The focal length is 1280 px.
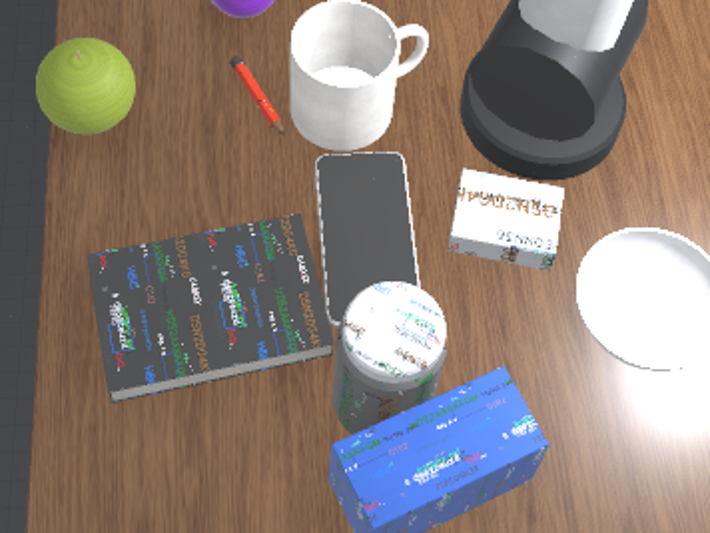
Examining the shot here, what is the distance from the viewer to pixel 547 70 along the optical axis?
98.6 cm

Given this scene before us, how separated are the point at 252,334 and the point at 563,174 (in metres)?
0.303

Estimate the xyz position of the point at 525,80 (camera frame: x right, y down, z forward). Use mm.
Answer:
(136, -147, 1010)

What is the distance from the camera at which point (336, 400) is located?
0.976 meters

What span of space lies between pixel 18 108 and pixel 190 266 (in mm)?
1072

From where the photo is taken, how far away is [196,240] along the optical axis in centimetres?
104.0

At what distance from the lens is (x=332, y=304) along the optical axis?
1035 mm

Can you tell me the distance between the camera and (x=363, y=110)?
106.2cm

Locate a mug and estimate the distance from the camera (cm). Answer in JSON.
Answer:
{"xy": [348, 56], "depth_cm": 113.4}

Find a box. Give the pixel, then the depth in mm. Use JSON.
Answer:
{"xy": [435, 462], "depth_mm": 907}

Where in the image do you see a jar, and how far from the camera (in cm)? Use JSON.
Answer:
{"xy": [387, 354], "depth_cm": 88.1}

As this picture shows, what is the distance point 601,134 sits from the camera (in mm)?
1090

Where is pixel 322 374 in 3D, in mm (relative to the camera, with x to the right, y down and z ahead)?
(-26, 83, 1017)

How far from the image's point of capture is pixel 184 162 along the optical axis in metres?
1.099

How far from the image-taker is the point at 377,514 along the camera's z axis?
889 millimetres
